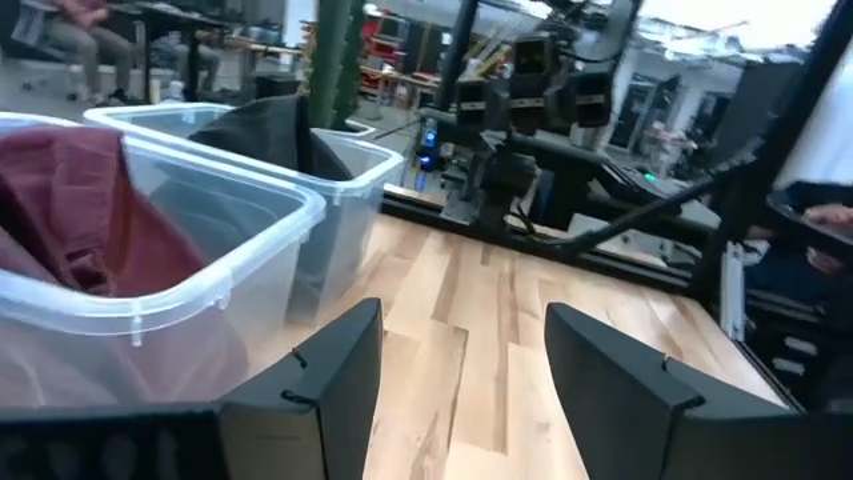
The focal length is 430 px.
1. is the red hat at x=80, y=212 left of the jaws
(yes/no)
Yes
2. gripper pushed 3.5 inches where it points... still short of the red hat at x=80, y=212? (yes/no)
Yes
